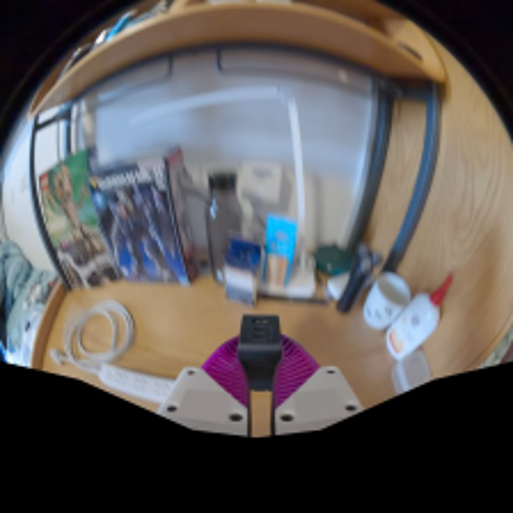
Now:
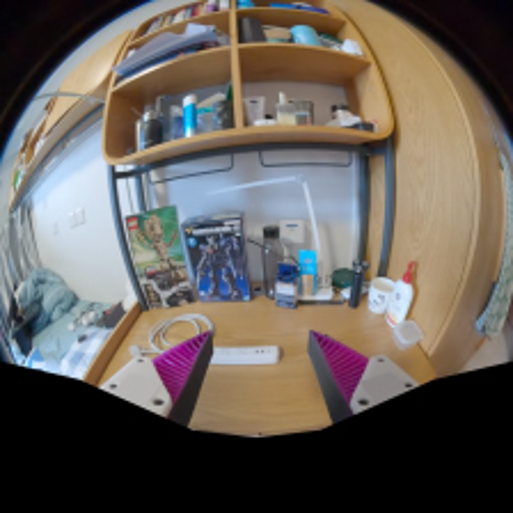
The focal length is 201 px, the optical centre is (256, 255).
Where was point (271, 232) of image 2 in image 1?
[221, 181]
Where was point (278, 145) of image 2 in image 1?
[251, 44]
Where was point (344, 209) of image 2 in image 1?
[347, 160]
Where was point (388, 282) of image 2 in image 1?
[399, 287]
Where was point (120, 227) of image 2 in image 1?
[33, 189]
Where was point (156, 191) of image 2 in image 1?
[85, 132]
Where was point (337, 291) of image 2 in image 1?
[321, 282]
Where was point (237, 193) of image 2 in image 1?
[181, 120]
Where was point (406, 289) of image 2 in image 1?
[429, 313]
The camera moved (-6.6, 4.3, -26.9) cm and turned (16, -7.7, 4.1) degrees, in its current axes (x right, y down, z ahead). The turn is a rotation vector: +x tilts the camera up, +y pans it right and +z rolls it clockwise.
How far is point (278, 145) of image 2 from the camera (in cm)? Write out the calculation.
Same point in image 1: (251, 44)
Lens distortion: too large to triangulate
Depth by eye ≈ 53.5 cm
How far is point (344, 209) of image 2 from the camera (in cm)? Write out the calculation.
Same point in image 1: (347, 160)
Lens distortion: too large to triangulate
Depth by eye ≈ 73.7 cm
